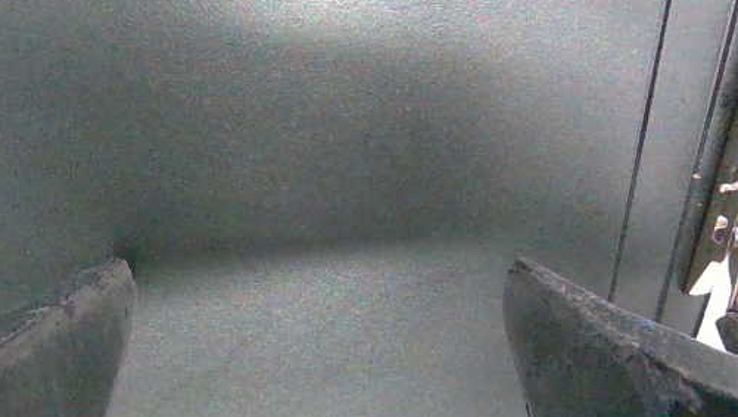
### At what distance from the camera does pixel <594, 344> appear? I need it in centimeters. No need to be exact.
I'd estimate 10cm.

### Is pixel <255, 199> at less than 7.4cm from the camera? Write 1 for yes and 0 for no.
0

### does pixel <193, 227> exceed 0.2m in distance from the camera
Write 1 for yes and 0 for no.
0

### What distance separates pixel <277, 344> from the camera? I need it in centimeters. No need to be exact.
17cm.

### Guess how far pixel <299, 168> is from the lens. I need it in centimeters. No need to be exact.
The camera is 15cm from pixel <299, 168>.

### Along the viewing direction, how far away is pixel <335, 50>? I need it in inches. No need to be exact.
About 5in from the camera.

